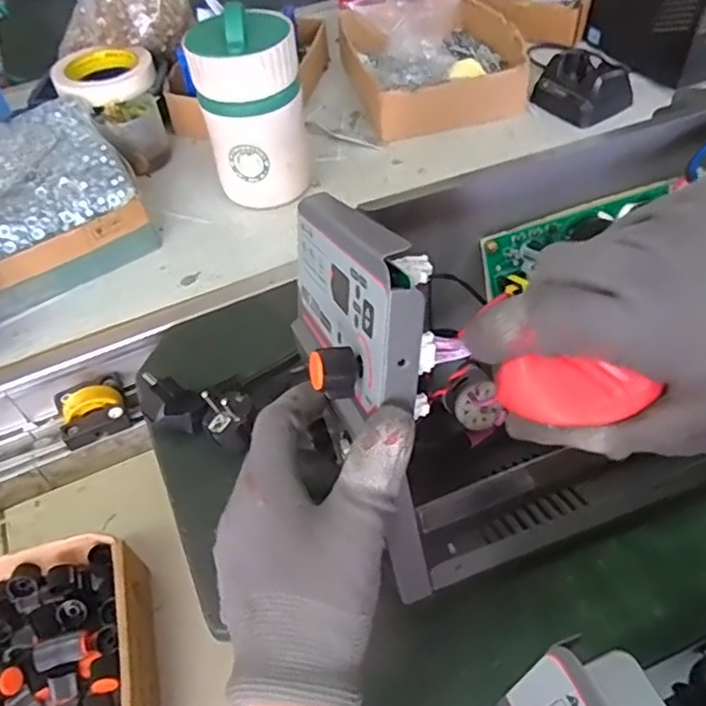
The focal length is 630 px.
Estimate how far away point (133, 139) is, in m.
0.65
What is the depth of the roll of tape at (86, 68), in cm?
69.3
